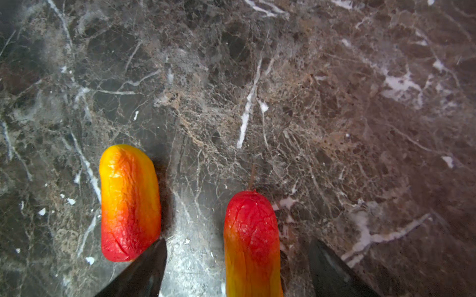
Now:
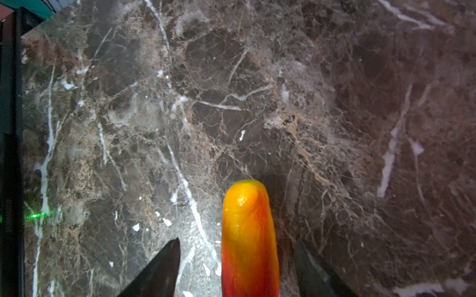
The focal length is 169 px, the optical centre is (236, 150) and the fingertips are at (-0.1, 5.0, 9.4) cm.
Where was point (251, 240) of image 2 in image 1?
[119, 190]
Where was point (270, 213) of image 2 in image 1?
[151, 173]
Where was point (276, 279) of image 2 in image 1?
[151, 221]
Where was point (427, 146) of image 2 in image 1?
[270, 104]
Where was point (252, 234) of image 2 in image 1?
[120, 186]
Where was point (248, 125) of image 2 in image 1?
[141, 106]
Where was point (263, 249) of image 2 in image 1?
[131, 197]
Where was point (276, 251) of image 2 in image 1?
[154, 202]
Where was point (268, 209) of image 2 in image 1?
[149, 170]
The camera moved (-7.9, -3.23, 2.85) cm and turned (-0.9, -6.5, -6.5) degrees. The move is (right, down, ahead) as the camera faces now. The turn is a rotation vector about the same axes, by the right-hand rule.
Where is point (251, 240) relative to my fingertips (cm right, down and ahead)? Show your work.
In image 1: (119, 190)
Lens distortion: small
Without the rotation = (119, 190) rotated by (0.9, 6.5, 6.5) degrees = (142, 173)
Parallax in x = 142 - 251 = -109 px
Pixels from centre = 142 - 236 = -94 px
Depth = (focal length × move right - pixels from centre × move ahead) / parallax = (169 × (-7.9) - (-94) × 2.85) / (-109) = (-1335.1 - (-267.9)) / (-109) = -1067.2 / (-109) = 9.8 cm
Right of the camera ≈ 0.9 cm
Down from the camera ≈ 4.9 cm
From the fingertips = (right, down, depth) - fingertips = (0.9, 4.9, 9.8) - (-0.1, 5.0, 9.4) = (1.0, -0.1, 0.4) cm
Between the fingers? yes
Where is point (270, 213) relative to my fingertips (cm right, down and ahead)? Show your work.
In image 1: (151, 173)
Lens distortion: small
Without the rotation = (151, 173) rotated by (0.9, 6.5, 6.5) degrees = (172, 161)
Parallax in x = 172 - 270 = -98 px
Pixels from centre = 172 - 236 = -64 px
Depth = (focal length × move right - pixels from centre × move ahead) / parallax = (169 × (-7.9) - (-64) × 2.85) / (-98) = (-1335.1 - (-182.4)) / (-98) = -1152.7 / (-98) = 11.8 cm
Right of the camera ≈ 2.4 cm
Down from the camera ≈ 4.2 cm
From the fingertips = (right, down, depth) - fingertips = (2.4, 4.2, 11.8) - (-0.1, 5.0, 9.4) = (2.5, -0.8, 2.4) cm
Between the fingers? no
